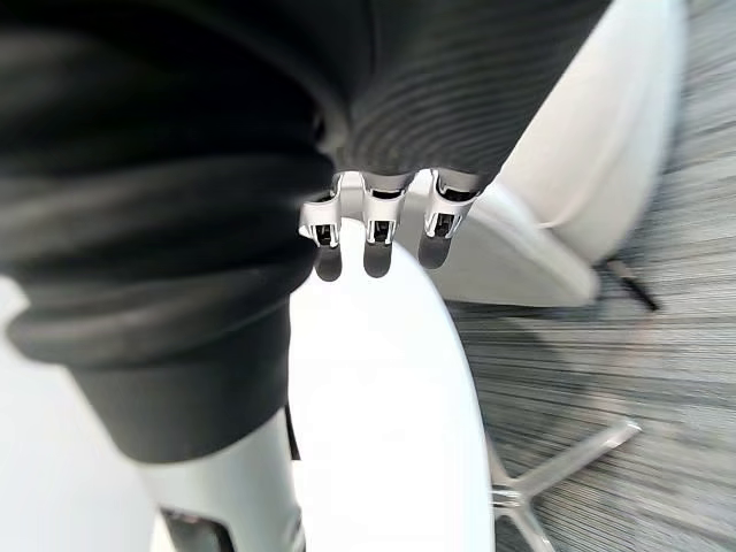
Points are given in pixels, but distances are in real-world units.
### Please give distance of point (542, 332) from point (214, 441).
77.0 cm

### Find the depth of point (713, 213).
54.4 cm

### Give me the range from the camera to point (119, 461).
69.9 cm

### Find which of point (214, 441) and point (589, 319) lies farther from the camera.
point (589, 319)

### How far away from the viewer does point (685, 254) sit?
55.8 cm

### Need to know if point (288, 290) is further from the camera than point (542, 332).
nope

